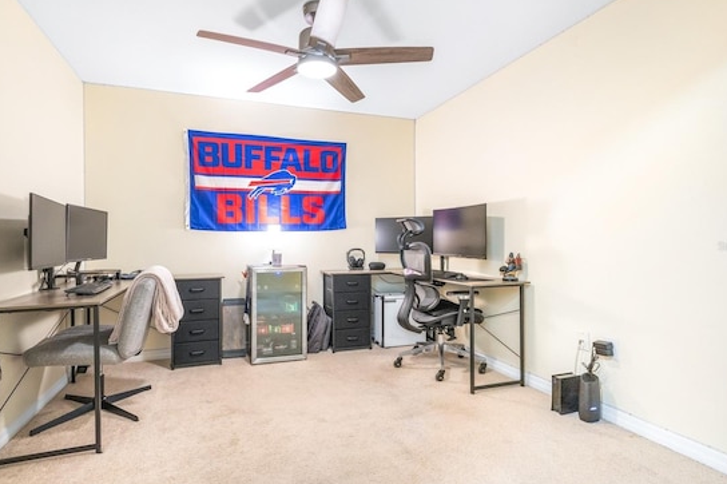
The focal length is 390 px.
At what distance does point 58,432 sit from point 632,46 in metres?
4.23

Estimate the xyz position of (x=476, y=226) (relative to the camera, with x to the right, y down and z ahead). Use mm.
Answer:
(1000, -136, 3565)

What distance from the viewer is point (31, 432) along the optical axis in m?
2.16

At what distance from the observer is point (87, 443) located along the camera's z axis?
213 centimetres

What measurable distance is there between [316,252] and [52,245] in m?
2.61

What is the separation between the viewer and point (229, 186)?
4096mm

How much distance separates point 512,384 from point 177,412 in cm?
256

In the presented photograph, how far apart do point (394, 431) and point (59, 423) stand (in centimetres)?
208

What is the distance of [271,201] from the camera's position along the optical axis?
428 cm

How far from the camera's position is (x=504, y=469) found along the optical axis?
200 cm

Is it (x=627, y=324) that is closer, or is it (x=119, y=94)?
(x=627, y=324)

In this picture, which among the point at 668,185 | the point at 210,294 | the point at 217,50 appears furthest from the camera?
the point at 210,294

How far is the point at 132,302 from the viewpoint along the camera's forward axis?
7.22 ft

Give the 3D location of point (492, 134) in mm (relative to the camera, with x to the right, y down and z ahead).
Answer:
(1167, -983, 3656)

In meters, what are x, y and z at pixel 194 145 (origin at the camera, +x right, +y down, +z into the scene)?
(-1.77, -1.01, 3.95)

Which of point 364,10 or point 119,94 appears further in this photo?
point 119,94

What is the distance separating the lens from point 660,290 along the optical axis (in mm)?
2362

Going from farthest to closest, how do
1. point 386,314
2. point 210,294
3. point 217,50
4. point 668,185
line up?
1. point 386,314
2. point 210,294
3. point 217,50
4. point 668,185

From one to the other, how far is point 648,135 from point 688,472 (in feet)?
5.98

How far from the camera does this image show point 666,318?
91.9 inches

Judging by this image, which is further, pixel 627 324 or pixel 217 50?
pixel 217 50

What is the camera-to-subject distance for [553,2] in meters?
2.59

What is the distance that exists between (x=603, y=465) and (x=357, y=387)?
166 centimetres
